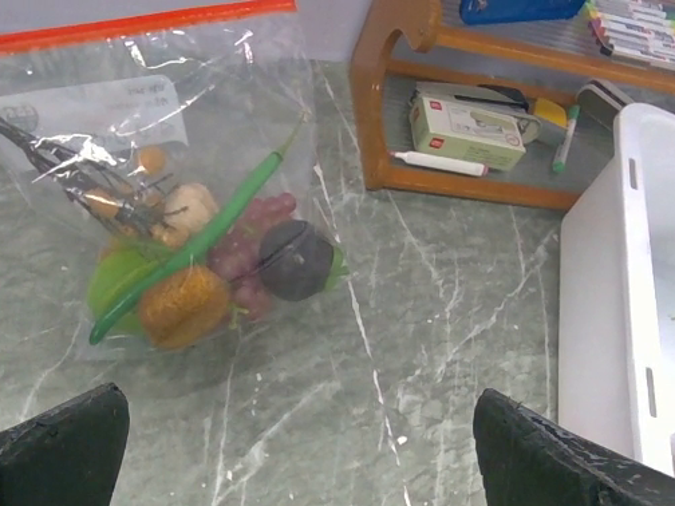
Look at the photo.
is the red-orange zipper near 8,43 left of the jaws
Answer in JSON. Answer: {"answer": true}
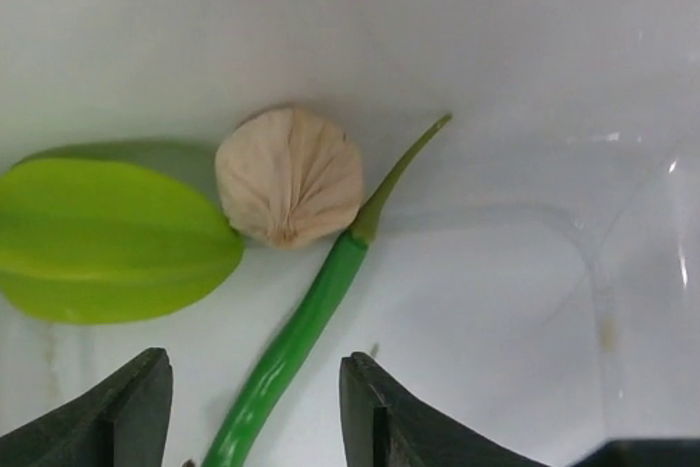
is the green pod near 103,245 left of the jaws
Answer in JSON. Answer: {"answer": true}
